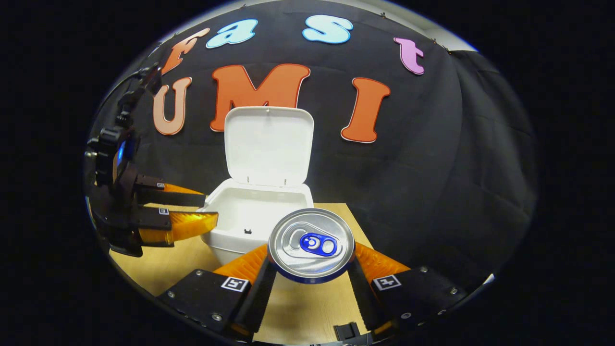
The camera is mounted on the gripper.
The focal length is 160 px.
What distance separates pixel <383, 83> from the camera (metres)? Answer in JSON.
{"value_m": 0.405}
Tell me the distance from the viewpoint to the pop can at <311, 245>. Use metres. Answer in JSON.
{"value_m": 0.107}
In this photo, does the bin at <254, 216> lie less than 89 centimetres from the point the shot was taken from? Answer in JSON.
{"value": true}
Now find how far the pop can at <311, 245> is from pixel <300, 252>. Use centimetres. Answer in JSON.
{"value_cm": 1.0}
